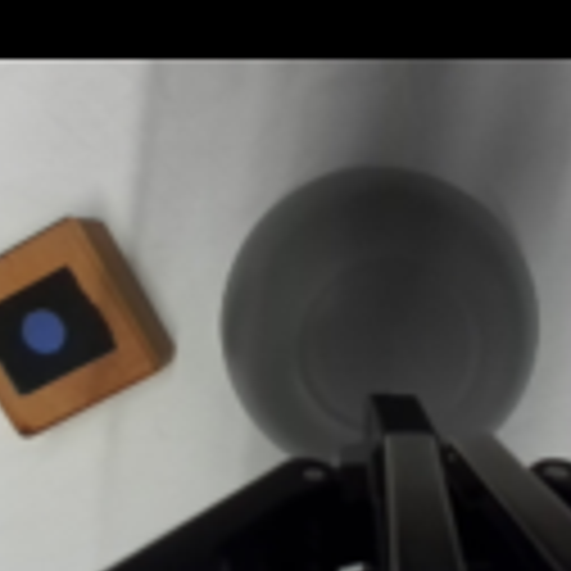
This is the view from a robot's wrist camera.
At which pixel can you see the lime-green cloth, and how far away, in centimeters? not in the image
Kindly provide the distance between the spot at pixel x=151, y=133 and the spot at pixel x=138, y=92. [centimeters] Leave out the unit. 2.2
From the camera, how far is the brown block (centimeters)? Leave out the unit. 28.4
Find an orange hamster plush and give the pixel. not visible
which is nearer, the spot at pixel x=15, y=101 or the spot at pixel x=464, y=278 spot at pixel x=464, y=278
